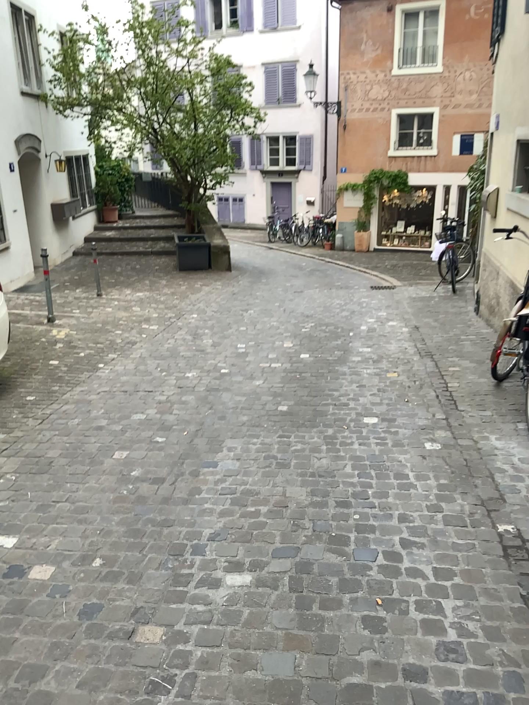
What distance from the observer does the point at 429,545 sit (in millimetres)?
2457

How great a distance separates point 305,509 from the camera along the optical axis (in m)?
2.79

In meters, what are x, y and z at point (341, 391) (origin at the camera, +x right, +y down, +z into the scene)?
(0.60, 0.35, 4.46)

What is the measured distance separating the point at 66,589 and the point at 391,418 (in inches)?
90.4

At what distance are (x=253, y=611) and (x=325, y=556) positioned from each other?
428mm

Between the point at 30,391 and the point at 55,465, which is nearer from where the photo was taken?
the point at 55,465

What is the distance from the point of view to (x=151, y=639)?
2.00 metres

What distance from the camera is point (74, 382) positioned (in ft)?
15.6

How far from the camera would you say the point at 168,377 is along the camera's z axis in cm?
489

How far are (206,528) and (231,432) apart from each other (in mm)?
1078

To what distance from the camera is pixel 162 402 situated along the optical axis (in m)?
4.30

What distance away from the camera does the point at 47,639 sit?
202cm

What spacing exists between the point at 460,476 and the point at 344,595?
114cm

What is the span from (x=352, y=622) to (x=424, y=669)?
0.94 feet

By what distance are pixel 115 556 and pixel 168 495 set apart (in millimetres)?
520

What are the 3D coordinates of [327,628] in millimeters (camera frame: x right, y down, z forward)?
(223, 977, 2018)

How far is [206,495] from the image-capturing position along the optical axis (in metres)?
2.94

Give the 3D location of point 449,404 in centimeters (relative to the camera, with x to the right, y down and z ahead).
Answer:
(129, 42, 405)

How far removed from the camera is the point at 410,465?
3.18m
